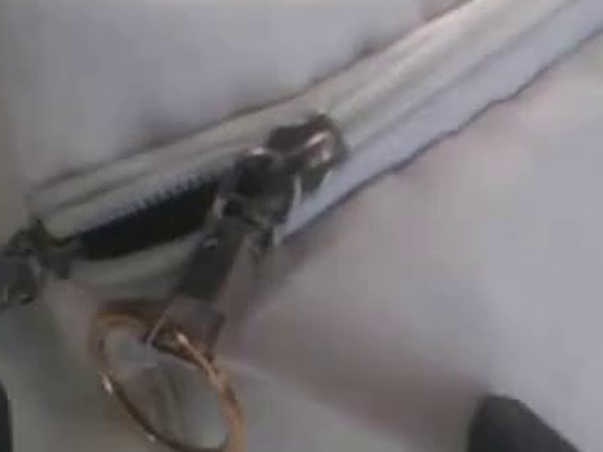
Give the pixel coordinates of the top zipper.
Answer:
[267, 165]

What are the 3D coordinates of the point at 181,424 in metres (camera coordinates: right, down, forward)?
(-0.016, 0.027, 0.124)

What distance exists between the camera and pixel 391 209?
0.420 ft

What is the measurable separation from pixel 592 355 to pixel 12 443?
0.077 m

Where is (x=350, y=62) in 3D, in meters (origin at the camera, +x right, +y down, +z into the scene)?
(0.007, -0.024, 0.136)

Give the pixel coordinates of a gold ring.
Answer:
[170,387]

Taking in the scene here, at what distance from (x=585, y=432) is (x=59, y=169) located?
0.079 metres

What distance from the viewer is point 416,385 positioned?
0.124 m

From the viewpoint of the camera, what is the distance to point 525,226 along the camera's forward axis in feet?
0.427

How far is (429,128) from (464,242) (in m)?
0.017

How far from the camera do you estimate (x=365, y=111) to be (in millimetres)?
128

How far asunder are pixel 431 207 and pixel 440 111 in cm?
1.4

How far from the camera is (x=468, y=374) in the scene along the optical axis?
124 mm

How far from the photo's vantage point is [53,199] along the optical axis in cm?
12.4

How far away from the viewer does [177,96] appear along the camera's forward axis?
0.128 metres

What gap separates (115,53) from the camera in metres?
0.126
